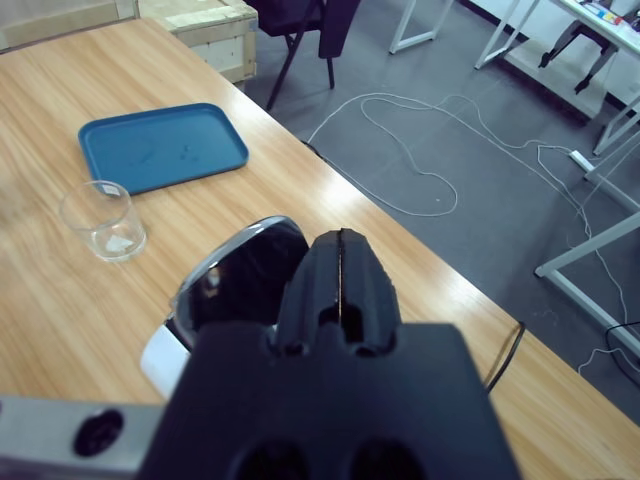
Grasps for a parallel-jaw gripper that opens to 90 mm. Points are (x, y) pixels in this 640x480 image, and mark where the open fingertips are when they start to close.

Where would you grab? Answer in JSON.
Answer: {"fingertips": [[61, 234], [139, 202]]}

